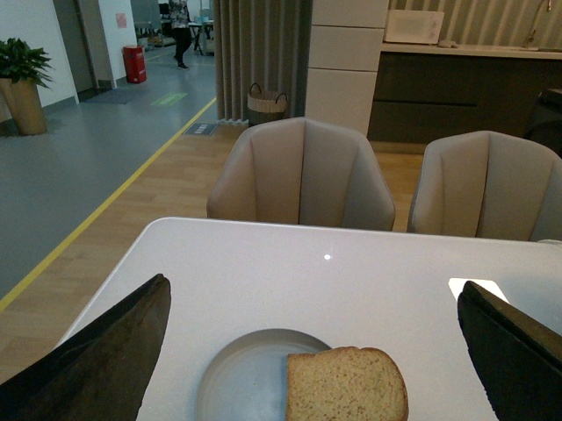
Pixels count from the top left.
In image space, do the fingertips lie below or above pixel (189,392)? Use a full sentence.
The fingertips appear above pixel (189,392) in the 2D image.

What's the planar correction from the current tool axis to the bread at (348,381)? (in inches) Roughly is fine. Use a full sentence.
Aligning the claw with the bread at (348,381) in gripper coordinates takes 3 in right and 12 in down.

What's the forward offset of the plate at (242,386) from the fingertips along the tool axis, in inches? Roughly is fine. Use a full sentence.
Only counting the approach direction, the plate at (242,386) is forward of the fingertip plane by 8 in.

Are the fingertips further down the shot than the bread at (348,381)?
No.

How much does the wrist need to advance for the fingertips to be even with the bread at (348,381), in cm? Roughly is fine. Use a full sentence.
The axial distance from the jaws to the bread at (348,381) is 18 cm.

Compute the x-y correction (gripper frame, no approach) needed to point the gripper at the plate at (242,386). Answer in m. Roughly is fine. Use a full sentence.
In gripper coordinates, pointing the fingers straight at the plate at (242,386) calls for a shift of 0.06 m left and 0.35 m down.

